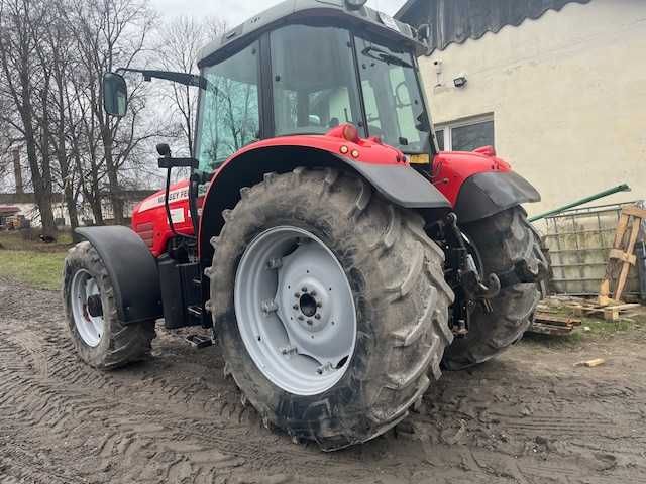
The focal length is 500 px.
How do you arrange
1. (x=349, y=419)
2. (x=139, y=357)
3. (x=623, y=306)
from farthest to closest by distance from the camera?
(x=623, y=306)
(x=139, y=357)
(x=349, y=419)

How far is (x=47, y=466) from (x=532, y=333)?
4.06 m

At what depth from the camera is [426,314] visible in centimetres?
225

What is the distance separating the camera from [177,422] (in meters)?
3.10

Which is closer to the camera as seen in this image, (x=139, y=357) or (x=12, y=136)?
(x=139, y=357)

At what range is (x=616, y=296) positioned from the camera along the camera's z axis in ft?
19.4

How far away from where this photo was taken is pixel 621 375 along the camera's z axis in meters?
3.67

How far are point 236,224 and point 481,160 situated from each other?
1.72m

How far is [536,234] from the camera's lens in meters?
3.59

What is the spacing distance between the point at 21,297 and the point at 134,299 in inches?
218

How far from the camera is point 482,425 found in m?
2.88

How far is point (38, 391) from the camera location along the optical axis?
3.74 meters

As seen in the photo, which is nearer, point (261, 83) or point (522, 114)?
point (261, 83)

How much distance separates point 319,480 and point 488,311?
1.66 meters

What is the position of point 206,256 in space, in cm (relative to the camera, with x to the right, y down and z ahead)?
(-79, 10, 341)

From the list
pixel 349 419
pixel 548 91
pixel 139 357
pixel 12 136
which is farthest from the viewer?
pixel 12 136

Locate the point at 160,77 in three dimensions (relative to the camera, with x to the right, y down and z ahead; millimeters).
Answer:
(-1216, -1239, 3764)

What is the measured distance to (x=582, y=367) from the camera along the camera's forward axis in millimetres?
3891

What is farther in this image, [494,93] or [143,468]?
[494,93]

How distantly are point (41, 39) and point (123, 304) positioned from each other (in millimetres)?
21748

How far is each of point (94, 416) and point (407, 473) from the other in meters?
2.06

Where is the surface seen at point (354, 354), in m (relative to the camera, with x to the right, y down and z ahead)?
(0.15, 0.54, 2.40)

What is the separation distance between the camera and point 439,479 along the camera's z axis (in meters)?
2.36
